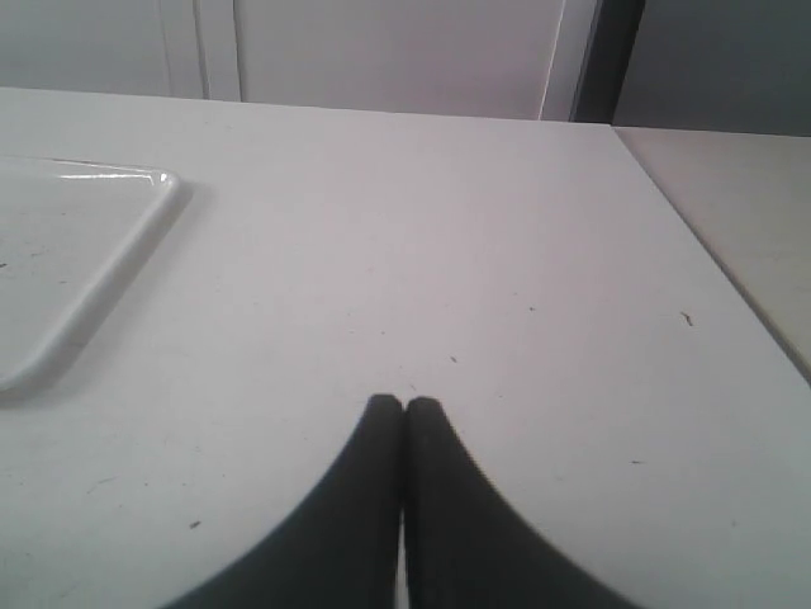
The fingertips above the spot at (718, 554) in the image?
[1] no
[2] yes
2

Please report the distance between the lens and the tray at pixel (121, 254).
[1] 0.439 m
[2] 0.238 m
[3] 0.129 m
1

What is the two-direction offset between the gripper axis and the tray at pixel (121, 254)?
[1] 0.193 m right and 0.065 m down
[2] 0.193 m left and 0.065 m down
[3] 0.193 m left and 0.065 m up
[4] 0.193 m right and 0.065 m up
2

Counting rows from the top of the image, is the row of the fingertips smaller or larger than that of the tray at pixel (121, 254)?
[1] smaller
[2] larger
2

